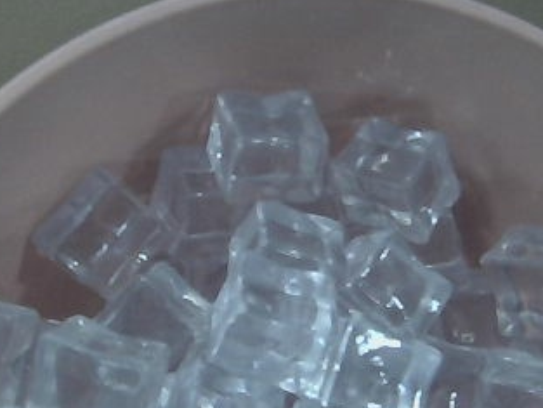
(1) depth of the ice at x=276, y=388
(Unit: cm)
Solution: about 17.8 cm
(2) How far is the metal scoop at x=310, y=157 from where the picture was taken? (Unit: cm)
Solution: I can't answer that: there isn't a metal scoop in the photo.
(3) Distance of the spot at pixel x=273, y=365 from the lens? (Unit: cm)
Solution: about 17.9 cm
